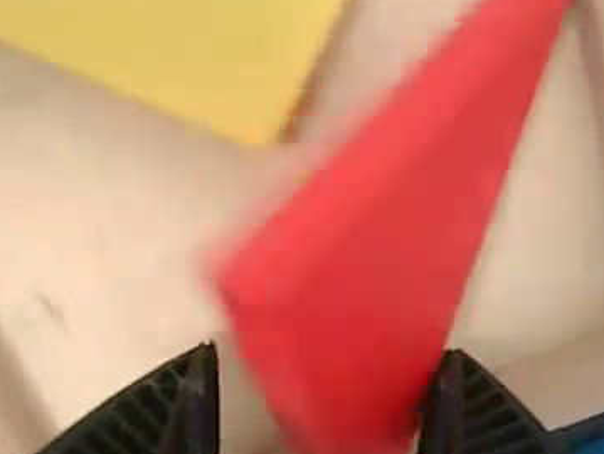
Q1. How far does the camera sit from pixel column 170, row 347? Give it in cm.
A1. 12.6 centimeters from the camera.

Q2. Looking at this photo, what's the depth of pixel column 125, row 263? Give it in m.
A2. It's about 0.120 meters away.

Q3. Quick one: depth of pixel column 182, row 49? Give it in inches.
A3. 4.1 inches or so.

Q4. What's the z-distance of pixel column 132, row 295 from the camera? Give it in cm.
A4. 12.2 centimeters, roughly.

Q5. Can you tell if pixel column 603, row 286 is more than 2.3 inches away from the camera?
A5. Yes

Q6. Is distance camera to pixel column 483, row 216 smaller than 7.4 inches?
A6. Yes

